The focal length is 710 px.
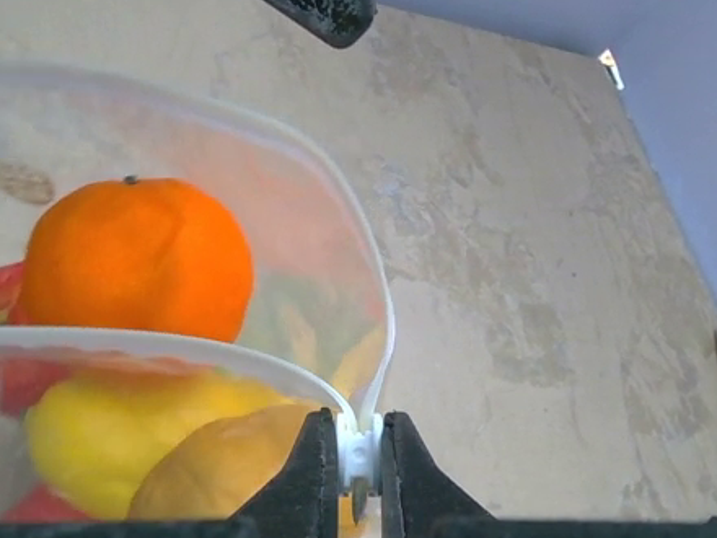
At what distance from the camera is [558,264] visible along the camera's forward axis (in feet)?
2.009

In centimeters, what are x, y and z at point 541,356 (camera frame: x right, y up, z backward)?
(14.3, -6.8, -55.0)

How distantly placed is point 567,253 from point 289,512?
0.581 meters

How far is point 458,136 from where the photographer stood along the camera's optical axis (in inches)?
25.25

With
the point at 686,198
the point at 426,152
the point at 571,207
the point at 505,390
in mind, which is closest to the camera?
the point at 505,390

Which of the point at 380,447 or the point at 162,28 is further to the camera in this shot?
the point at 162,28

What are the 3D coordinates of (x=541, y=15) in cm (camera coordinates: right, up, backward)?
(20.6, 28.4, -79.5)

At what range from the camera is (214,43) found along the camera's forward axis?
0.564 meters

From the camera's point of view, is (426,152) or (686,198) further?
(686,198)

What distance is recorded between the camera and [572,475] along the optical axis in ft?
1.657

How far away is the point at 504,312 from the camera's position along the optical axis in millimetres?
556

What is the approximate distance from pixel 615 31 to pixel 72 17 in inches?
24.26

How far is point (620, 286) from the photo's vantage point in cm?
63.6

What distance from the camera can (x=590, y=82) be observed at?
0.795 metres

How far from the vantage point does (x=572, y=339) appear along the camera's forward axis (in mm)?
575

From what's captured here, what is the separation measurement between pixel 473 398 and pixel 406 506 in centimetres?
43.0

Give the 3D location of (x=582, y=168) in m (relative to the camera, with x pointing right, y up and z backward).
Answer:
(0.223, 0.100, -0.703)

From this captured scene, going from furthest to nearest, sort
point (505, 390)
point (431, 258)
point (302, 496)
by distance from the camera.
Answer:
point (431, 258) > point (505, 390) > point (302, 496)

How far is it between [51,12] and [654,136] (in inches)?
24.75

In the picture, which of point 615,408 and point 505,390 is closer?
point 505,390

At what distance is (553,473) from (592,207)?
285 mm

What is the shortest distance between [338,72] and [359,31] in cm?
47.1

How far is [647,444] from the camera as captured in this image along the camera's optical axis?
1.816ft
